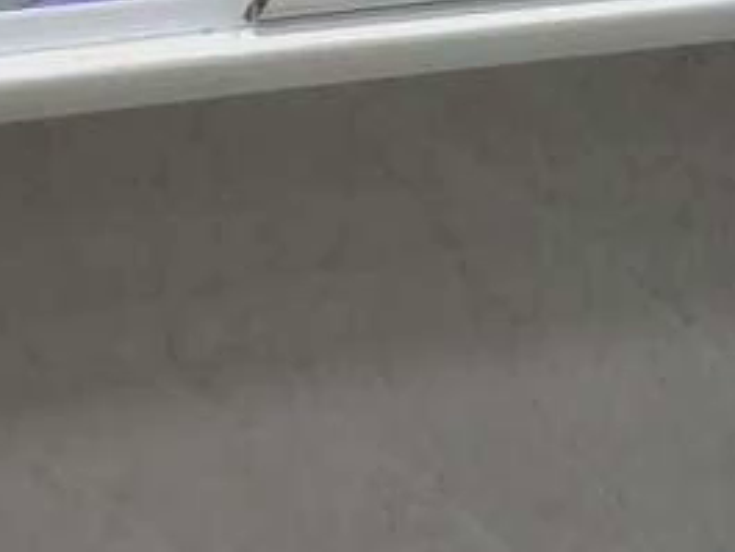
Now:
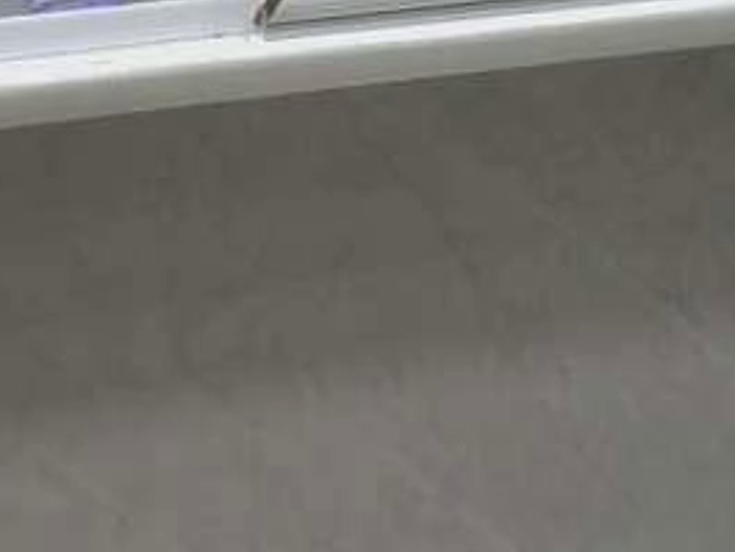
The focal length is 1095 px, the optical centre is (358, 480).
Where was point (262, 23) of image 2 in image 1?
[253, 19]
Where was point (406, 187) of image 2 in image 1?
[399, 184]
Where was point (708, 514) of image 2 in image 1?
[702, 513]
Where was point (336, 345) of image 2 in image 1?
[329, 343]
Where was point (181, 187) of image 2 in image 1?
[173, 184]
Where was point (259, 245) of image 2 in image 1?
[251, 243]
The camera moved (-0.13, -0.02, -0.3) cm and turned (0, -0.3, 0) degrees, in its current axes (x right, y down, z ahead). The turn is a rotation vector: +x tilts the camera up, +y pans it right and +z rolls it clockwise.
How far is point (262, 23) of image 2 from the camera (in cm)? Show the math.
Match in image 1: (253, 19)
Lens distortion: small
Corrected for the turn = (253, 19) rotated by (0, 0.3, 0) degrees = (259, 19)
Shift in y = 19 - 23 = -4 px, too small to triangulate
Estimated depth ≈ 43.9 cm
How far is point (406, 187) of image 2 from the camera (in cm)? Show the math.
Match in image 1: (399, 184)
Lens distortion: small
Corrected for the turn = (399, 184) rotated by (0, 0.3, 0) degrees = (405, 184)
Shift in y = 184 - 187 = -3 px, too small to triangulate
Estimated depth ≈ 56.3 cm
